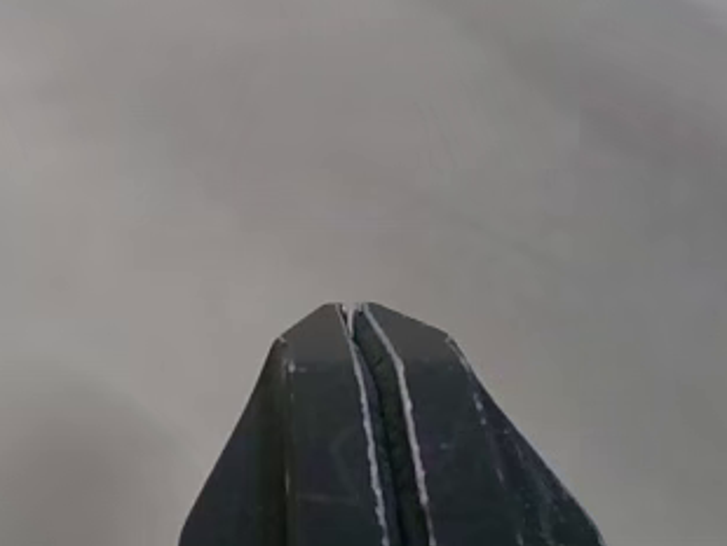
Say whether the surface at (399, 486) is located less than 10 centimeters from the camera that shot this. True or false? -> True
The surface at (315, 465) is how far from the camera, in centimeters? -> 6.6
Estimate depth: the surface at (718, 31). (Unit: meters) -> 0.305
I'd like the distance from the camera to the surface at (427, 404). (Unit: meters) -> 0.072
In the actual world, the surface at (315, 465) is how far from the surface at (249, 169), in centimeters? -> 12.8
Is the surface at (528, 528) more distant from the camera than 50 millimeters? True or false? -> True
